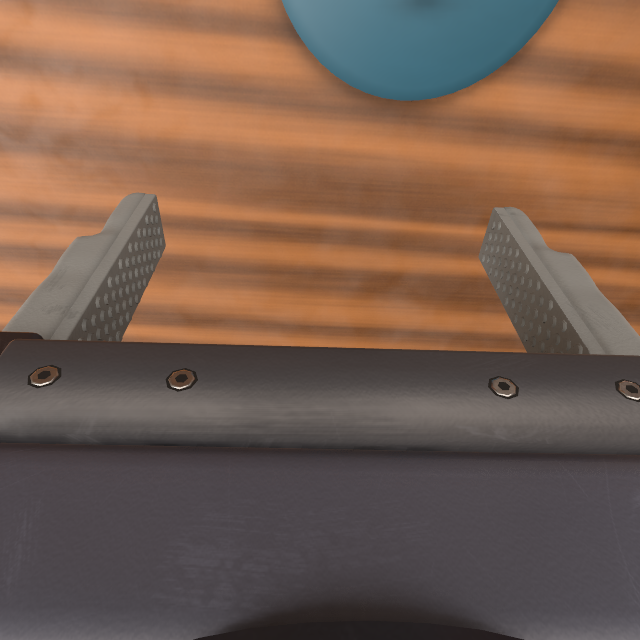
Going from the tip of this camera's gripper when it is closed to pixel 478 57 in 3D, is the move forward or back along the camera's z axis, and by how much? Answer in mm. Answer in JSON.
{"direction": "forward", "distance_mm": 133}

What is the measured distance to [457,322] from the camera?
464mm

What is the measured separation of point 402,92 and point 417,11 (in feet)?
0.15

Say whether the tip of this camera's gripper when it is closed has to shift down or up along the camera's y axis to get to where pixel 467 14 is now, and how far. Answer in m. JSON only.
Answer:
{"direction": "up", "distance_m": 0.151}

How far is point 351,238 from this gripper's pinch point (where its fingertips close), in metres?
0.24

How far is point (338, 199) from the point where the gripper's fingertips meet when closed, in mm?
224

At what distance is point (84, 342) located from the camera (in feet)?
0.25

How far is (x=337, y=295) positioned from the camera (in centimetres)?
43.8

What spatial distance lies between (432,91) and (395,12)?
0.175 ft

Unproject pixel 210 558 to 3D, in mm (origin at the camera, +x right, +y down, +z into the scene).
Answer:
(-12, 26, 51)

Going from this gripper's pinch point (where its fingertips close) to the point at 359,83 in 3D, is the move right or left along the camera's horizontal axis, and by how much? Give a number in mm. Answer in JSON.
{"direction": "right", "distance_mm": 24}

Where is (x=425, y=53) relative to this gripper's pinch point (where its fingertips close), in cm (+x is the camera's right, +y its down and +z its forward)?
(6.4, -13.5, 13.1)

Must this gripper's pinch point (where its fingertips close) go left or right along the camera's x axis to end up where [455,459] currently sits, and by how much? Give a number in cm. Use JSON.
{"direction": "right", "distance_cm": 1.6}

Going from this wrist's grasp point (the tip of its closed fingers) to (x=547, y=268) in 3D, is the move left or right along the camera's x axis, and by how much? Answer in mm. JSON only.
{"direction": "right", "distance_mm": 60}

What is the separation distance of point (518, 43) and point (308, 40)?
131 mm

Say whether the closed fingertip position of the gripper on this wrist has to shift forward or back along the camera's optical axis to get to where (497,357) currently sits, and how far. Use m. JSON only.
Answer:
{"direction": "back", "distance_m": 0.081}

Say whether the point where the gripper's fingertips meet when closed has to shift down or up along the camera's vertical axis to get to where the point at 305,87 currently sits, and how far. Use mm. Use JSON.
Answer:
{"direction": "up", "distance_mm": 128}

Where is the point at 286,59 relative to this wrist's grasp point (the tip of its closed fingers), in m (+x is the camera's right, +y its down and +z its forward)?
(-0.024, -0.141, 0.149)

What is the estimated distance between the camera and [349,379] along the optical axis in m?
0.07

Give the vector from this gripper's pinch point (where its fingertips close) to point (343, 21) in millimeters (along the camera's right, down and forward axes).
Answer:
(12, -147, 119)
